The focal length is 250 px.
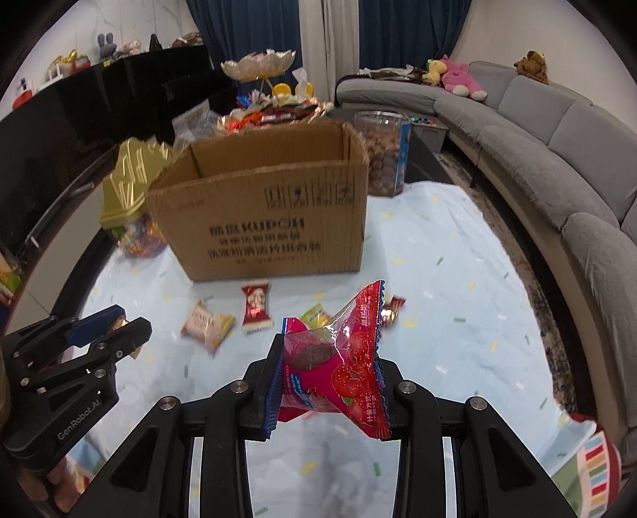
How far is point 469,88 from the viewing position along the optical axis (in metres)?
1.35

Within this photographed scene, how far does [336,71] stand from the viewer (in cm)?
185.1

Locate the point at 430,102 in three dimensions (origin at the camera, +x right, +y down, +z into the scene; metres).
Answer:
(0.809, -1.289, 1.376)

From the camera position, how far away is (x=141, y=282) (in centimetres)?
32.1

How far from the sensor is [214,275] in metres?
0.30

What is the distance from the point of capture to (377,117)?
0.37m

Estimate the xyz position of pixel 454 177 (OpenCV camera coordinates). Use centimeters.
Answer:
(79.1, -57.8, 124.1)

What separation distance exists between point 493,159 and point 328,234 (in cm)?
111.1

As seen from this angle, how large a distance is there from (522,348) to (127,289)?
0.58m

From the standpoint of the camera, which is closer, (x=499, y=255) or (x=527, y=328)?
(x=527, y=328)

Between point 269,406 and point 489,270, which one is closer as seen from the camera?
point 269,406

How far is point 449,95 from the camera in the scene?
1.34m

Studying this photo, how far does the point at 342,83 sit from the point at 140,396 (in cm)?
218.3

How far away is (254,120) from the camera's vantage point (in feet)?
1.51

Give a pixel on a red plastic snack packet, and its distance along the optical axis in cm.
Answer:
[339, 363], 8.8 cm

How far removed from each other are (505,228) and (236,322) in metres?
1.24

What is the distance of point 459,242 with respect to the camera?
1.098 ft

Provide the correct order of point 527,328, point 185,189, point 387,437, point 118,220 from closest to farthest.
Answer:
point 387,437, point 185,189, point 527,328, point 118,220
